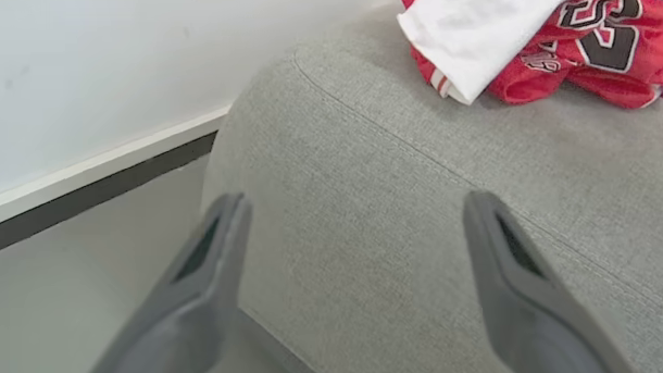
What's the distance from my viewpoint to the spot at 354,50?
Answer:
409 millimeters.
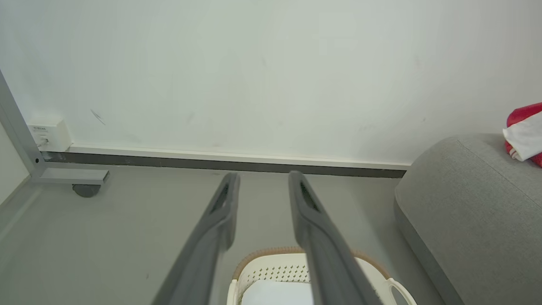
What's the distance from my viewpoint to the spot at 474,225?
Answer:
454 millimeters.
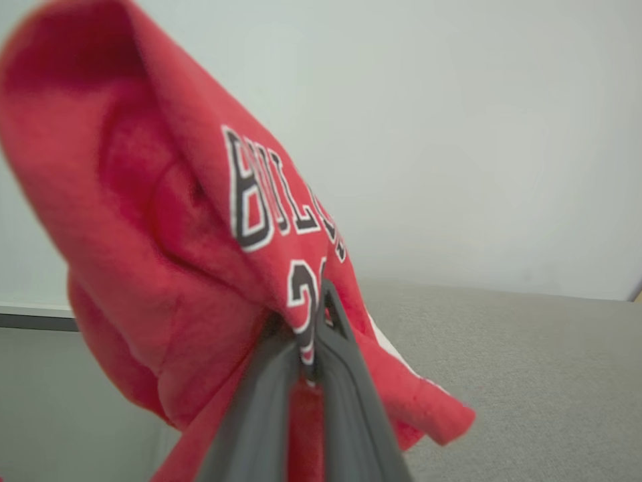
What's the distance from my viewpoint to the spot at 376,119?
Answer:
658 millimeters.
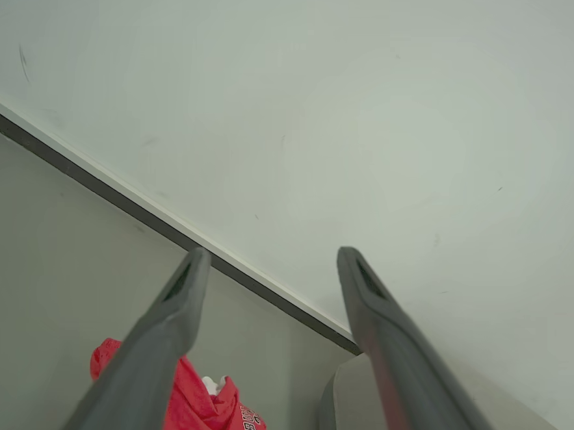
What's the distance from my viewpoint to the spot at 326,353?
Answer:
922 millimeters.
